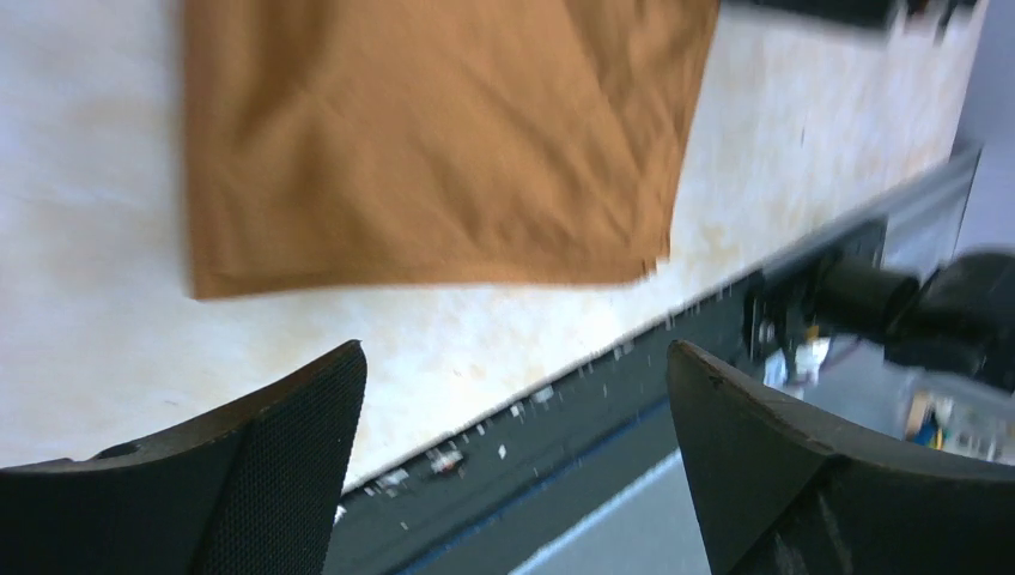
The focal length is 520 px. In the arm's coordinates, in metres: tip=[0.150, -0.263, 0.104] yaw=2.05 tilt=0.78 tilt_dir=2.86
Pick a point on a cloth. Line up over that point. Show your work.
Cloth: pixel (435, 143)
Where the gripper would land: (393, 272)
Offset right in the picture ≈ 0.022 m
Offset up in the picture ≈ 0.054 m
Picture right, in the arm's axes = (cos(yaw), sin(yaw)) = (cos(2.05), sin(2.05)) = (-0.461, 0.887)
Picture up, in the arm's axes = (-sin(yaw), cos(yaw)) = (-0.887, -0.461)
Move = offset right · picture right + offset up · picture up = 0.022 · (-0.461, 0.887) + 0.054 · (-0.887, -0.461) = (-0.058, -0.005) m
New position = tip + move = (0.150, -0.263) + (-0.058, -0.005) = (0.092, -0.268) m
Length of the move = √((-0.058)² + (-0.005)²) = 0.058 m
Lined up already (within 0.02 m)? 0.058 ≥ 0.02, so no
